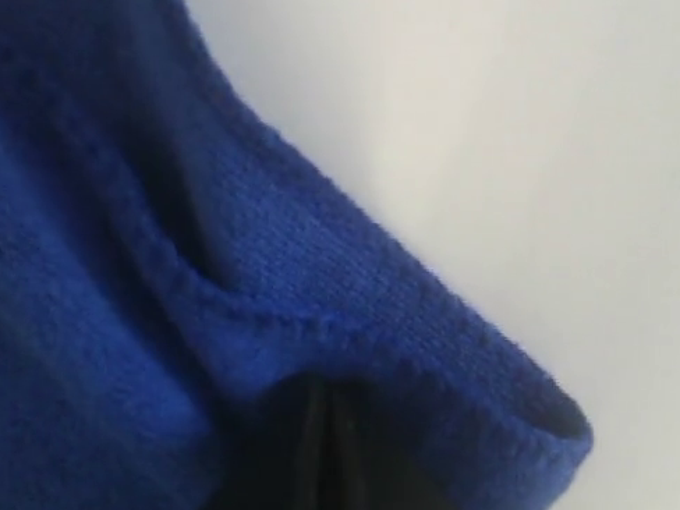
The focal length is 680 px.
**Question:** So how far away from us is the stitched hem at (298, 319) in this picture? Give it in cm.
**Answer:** Somewhere near 10.8 cm.

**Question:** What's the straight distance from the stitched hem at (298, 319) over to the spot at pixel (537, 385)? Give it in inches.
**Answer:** My estimate is 1.6 in.

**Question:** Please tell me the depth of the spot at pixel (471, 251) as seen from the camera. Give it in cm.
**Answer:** It's 11.0 cm away.

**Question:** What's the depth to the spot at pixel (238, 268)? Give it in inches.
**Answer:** Close to 4.2 in.

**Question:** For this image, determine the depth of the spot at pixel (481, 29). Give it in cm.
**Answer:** It's 10.0 cm away.

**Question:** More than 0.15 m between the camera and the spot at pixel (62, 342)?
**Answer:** Nope

